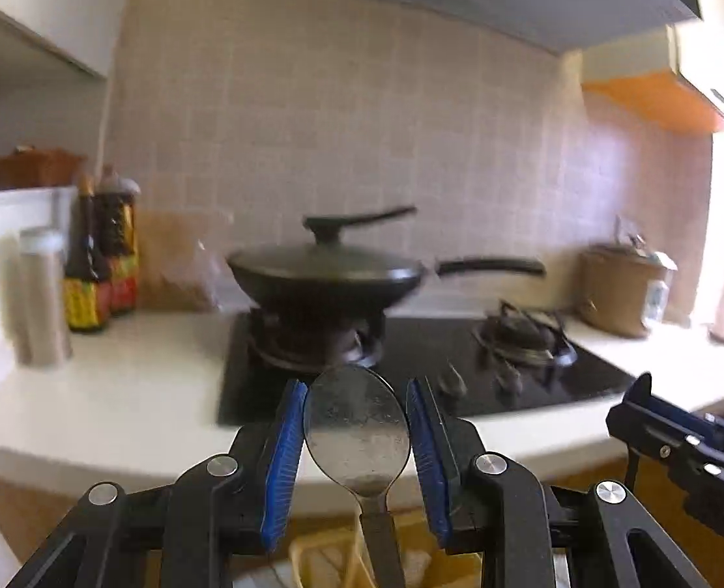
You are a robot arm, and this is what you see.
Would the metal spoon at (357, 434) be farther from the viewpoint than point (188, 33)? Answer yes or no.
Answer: No.
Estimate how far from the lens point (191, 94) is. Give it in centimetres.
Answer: About 73.4 cm from the camera.
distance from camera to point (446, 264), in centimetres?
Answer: Roughly 60.3 cm from the viewpoint.
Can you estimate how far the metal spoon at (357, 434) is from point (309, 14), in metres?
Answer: Around 0.929 m.
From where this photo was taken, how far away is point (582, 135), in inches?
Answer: I'd say 38.3 in.
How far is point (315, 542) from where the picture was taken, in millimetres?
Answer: About 238 mm from the camera.
